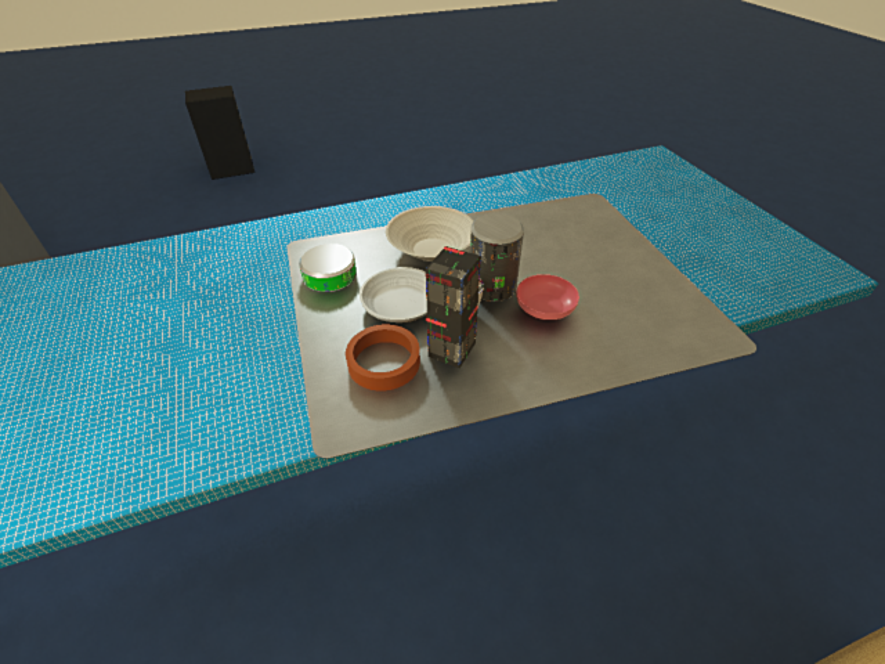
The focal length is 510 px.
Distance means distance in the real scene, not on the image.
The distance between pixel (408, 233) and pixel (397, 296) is 0.149 m.
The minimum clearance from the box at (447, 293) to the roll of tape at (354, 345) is 0.011 m.
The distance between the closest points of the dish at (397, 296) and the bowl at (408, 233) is 0.018 m.
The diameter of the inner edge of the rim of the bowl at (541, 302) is 0.086 m.
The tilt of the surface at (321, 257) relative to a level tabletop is 0°.
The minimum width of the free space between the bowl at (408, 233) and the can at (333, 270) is 0.057 m.
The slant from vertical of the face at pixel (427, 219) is 48°.
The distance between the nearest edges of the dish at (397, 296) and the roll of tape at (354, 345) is 0.012 m.
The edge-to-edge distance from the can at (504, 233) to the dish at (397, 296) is 0.047 m.
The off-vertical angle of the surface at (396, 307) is 90°.
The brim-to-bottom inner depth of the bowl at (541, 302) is 0.023 m.
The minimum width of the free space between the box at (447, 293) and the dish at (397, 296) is 0.031 m.
